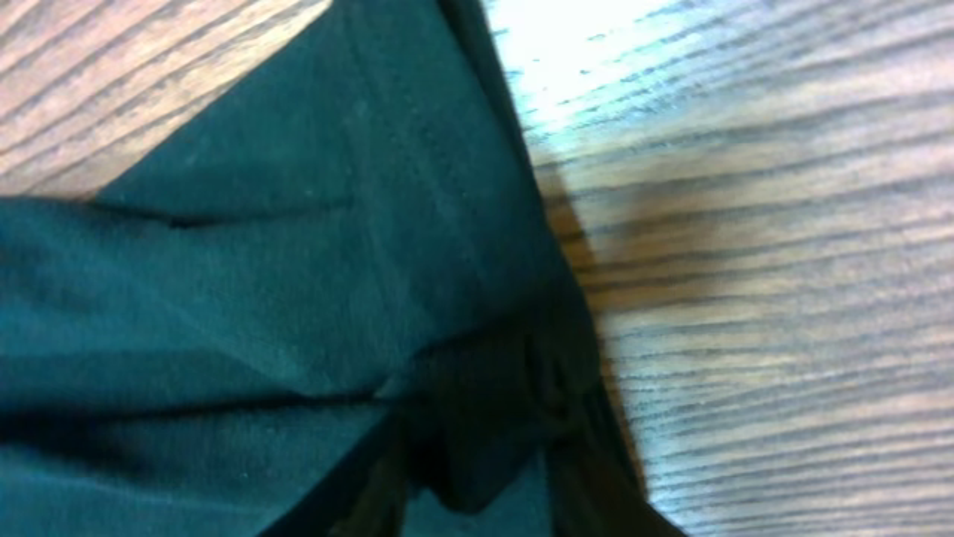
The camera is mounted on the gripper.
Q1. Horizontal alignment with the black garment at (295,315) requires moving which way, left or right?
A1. Relative to the gripper, the black garment at (295,315) is on the left.

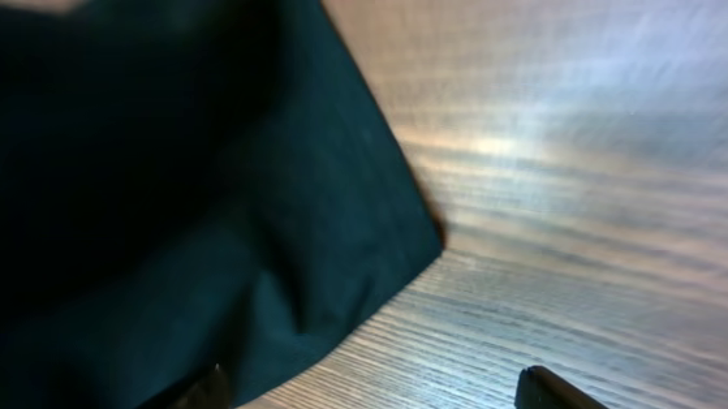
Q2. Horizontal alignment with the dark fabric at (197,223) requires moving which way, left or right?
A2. Relative to the gripper, the dark fabric at (197,223) is on the left.

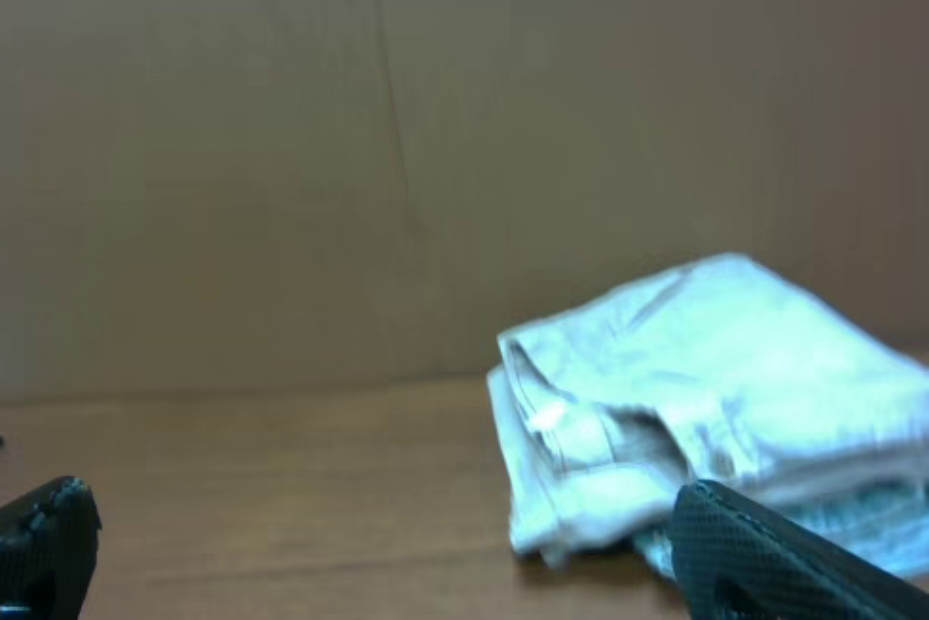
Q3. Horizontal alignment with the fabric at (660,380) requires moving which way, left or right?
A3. Relative to the gripper, the fabric at (660,380) is on the right.

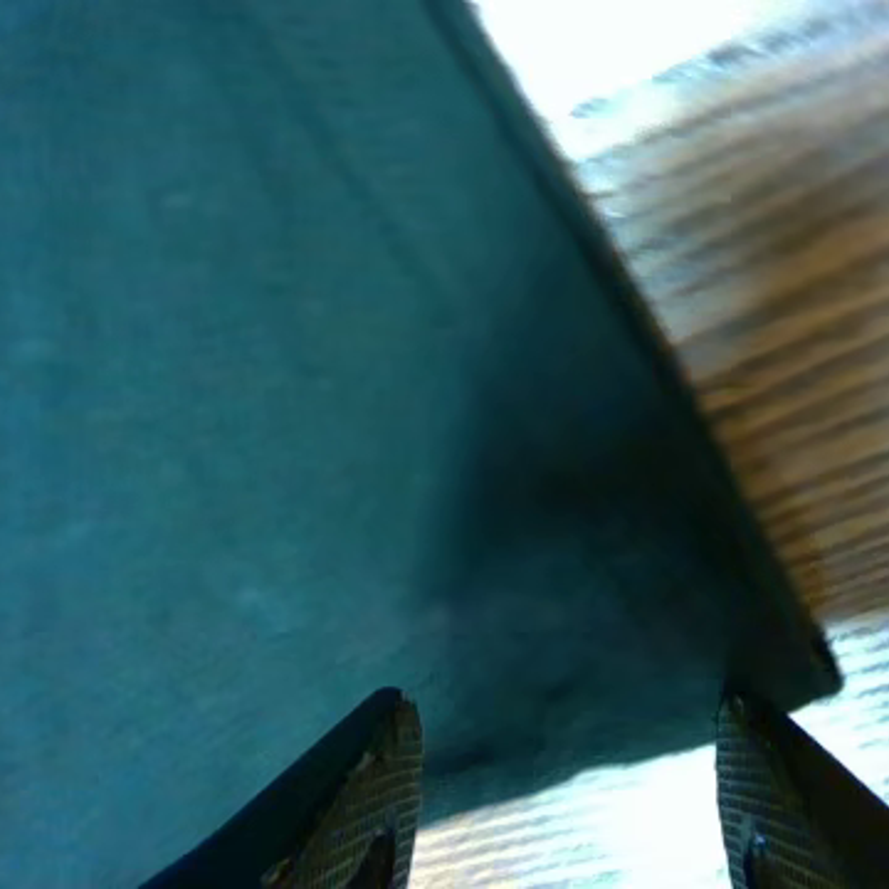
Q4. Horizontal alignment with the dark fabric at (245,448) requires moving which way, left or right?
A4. Relative to the gripper, the dark fabric at (245,448) is on the left.

